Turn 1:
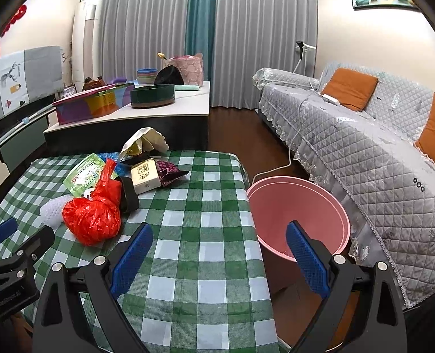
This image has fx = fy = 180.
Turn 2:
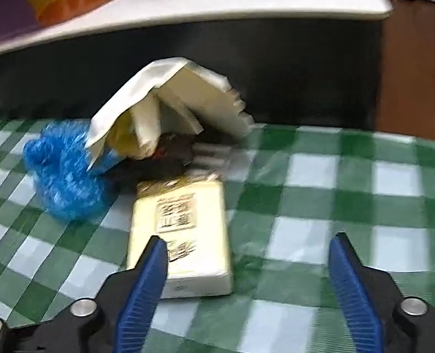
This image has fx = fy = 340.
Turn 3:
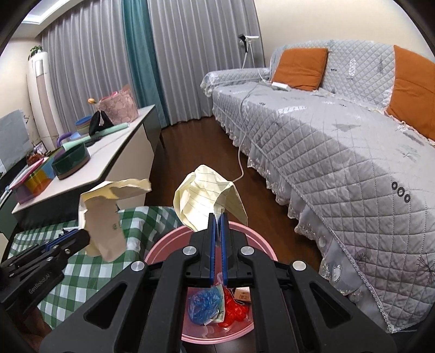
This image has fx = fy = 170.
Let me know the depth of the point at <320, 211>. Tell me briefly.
Close to 0.388 metres.
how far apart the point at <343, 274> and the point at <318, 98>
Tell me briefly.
Best guess: 0.779 metres.
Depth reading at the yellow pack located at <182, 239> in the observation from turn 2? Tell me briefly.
0.169 metres, roughly.
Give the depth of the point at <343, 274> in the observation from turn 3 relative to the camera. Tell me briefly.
Roughly 0.280 metres from the viewpoint.
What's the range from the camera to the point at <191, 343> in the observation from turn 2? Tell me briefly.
Roughly 0.155 metres from the viewpoint.
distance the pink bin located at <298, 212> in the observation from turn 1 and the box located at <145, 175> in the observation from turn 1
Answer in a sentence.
They're about 0.402 metres apart.
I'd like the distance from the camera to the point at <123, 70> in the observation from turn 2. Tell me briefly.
About 0.281 metres from the camera.
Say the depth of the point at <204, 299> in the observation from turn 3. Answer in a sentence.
The camera is 0.350 metres from the point at <204, 299> in the observation from turn 3.
